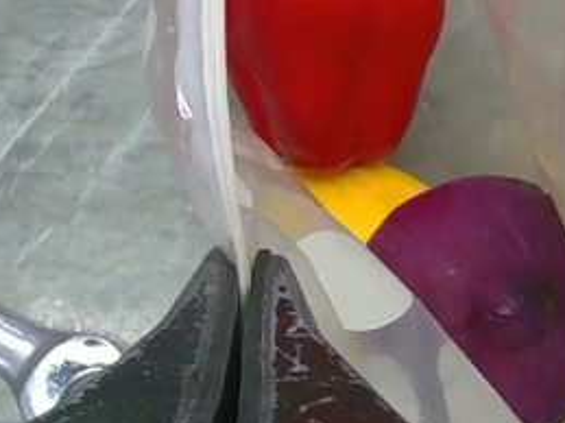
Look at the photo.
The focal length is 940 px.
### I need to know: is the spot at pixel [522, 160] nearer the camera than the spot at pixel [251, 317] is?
No

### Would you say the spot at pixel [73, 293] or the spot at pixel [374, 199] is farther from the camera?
spot at pixel [73, 293]

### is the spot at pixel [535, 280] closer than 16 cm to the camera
No

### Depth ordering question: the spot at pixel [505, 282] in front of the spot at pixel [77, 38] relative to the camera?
Yes

